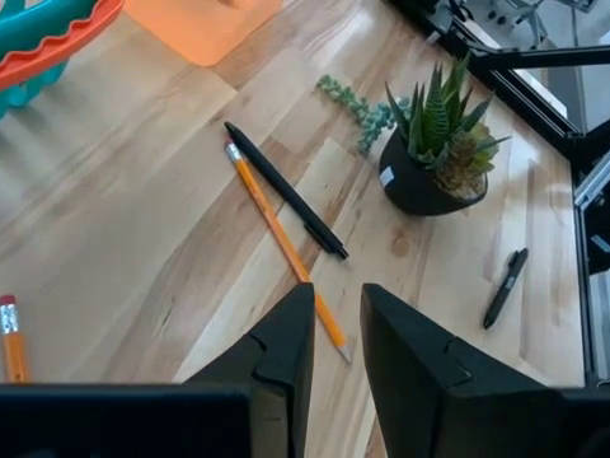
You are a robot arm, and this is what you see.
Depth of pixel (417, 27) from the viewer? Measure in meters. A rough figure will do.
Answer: 0.63 meters
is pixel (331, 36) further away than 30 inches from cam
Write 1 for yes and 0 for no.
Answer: 0
